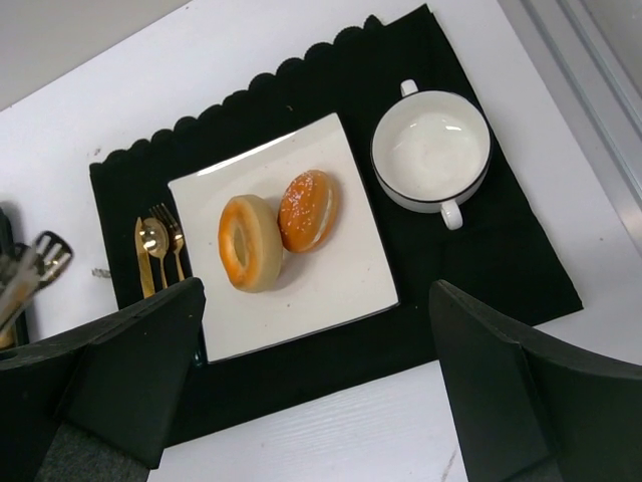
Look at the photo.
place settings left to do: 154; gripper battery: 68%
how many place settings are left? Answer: There are 154 place settings left to do.
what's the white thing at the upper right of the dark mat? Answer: It's a white bowl with two small handles and a dark rim.
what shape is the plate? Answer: The plate is square.
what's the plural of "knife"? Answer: The plural of "knife" is "knives".
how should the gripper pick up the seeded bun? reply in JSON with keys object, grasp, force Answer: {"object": "seeded bun", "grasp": "close the fingers on opposite sides, clear of the bread next to it", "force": "light"}
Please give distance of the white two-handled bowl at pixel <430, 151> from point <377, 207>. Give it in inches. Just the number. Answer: 3
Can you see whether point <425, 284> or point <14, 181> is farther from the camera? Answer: point <14, 181>
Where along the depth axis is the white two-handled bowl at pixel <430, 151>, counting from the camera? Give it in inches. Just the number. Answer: 16
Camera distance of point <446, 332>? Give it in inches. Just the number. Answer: 5
